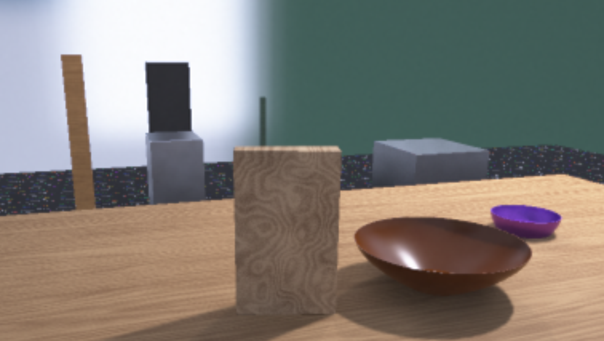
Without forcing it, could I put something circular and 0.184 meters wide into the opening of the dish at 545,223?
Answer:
No
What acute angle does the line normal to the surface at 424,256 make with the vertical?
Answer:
Approximately 32°
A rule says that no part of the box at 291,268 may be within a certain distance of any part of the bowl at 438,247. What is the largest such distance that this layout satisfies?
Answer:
Approximately 0.051 meters
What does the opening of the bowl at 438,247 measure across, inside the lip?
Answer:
Approximately 0.251 meters
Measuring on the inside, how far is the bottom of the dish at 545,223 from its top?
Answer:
Approximately 0.028 meters
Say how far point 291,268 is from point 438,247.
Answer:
Approximately 0.314 meters
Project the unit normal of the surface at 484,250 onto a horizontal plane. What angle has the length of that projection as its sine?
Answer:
Approximately 39°
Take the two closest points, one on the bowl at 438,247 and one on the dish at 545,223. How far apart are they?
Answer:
Approximately 0.172 meters
